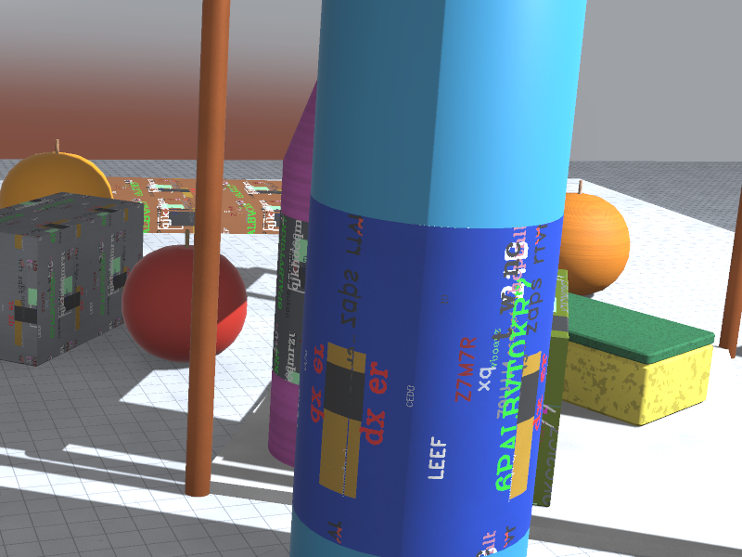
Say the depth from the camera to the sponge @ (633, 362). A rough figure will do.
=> 26 inches
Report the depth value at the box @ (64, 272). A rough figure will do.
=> 29 inches
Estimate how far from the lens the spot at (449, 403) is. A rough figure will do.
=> 16 inches
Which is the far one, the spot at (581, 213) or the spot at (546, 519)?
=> the spot at (581, 213)
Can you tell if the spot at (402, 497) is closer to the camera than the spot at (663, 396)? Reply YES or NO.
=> YES
